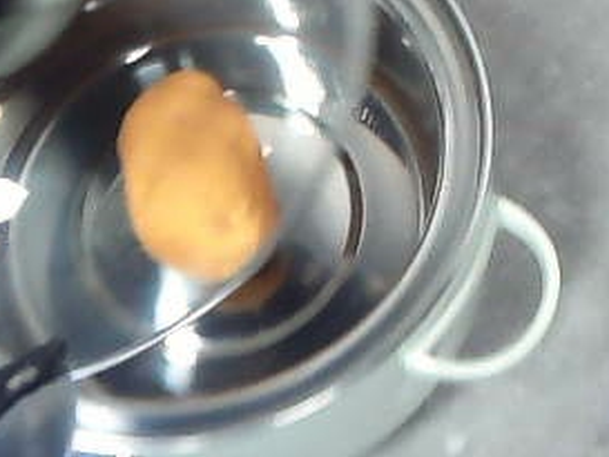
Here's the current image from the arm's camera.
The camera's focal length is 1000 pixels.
camera to the potato distance pls
A) 68.0 centimetres
B) 40.5 centimetres
=> B) 40.5 centimetres
Tell me if the potato would slide into a 3 centimetres opening without touching the sides.
A) Yes
B) No
=> B) No
Please tell me how long the potato is.
A) 9.1 centimetres
B) 19.1 centimetres
C) 40.4 centimetres
=> A) 9.1 centimetres
